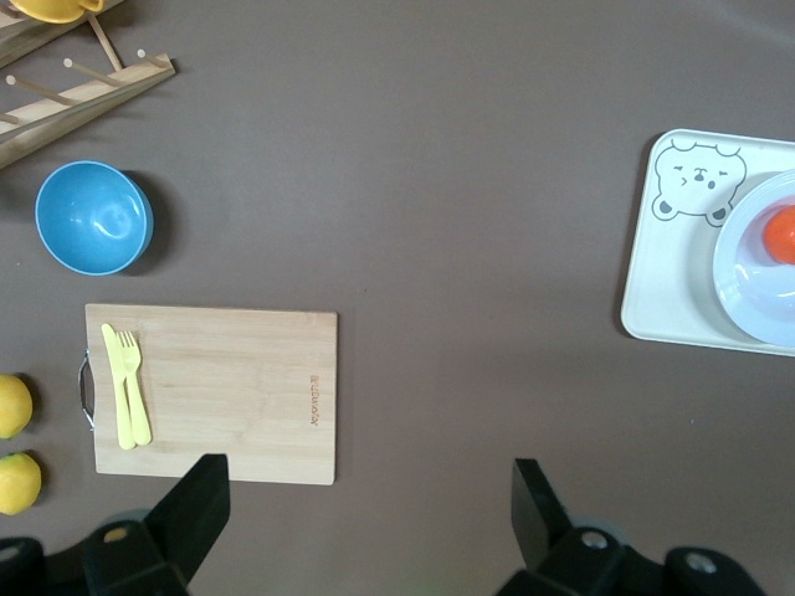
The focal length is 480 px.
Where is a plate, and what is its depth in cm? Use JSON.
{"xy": [754, 286], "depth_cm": 62.3}
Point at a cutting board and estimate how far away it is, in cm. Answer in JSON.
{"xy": [239, 384], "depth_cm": 64.0}
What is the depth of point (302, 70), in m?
0.592
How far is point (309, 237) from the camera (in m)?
0.622
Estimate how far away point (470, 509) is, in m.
0.674
